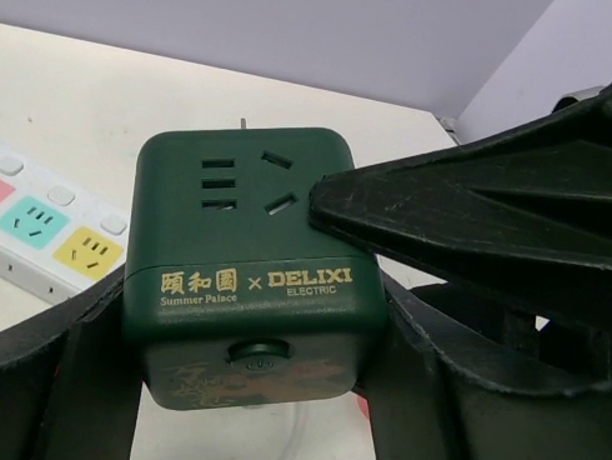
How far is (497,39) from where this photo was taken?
2.472 feet

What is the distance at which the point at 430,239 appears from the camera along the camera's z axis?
10.2 cm

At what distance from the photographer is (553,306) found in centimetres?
9.9

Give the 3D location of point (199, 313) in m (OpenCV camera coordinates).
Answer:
(-0.021, 0.017, 0.097)

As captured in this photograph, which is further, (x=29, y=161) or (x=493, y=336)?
(x=29, y=161)

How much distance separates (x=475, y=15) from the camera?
27.42 inches

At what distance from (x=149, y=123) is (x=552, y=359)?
0.42 m

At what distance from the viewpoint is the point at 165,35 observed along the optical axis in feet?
1.78

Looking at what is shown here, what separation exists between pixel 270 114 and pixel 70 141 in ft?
0.82

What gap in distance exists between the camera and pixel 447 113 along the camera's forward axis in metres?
0.86

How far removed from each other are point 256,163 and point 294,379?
5.4cm

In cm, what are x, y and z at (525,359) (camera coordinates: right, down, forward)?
(3.5, 2.0, 8.0)

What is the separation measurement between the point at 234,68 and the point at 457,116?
442 millimetres

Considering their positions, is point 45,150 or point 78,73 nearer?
point 45,150

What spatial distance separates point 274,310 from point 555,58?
78.3 centimetres

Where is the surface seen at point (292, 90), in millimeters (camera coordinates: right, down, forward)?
(-18, -189, 657)

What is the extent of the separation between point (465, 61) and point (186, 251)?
0.77 meters

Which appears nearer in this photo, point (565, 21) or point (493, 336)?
point (493, 336)

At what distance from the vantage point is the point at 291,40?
61.5cm

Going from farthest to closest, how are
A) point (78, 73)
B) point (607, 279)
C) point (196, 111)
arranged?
point (196, 111), point (78, 73), point (607, 279)

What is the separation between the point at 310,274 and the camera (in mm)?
104

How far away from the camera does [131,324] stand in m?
0.10

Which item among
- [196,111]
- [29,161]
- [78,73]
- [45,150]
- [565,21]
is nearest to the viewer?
[29,161]
